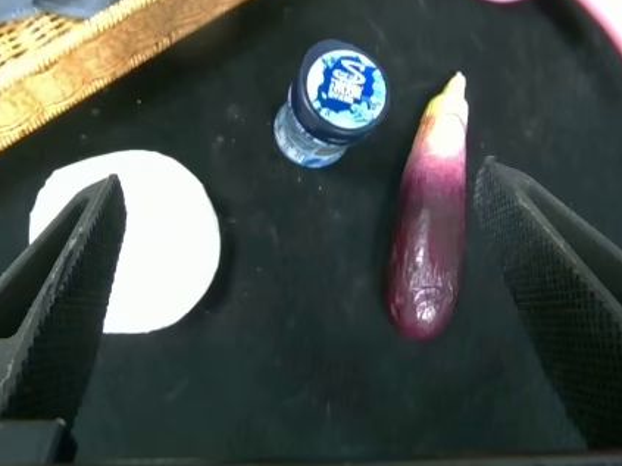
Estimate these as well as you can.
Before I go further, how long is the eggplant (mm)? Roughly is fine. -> 161 mm.
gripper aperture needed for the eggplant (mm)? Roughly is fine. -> 38 mm.
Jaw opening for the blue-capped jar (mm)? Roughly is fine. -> 45 mm.
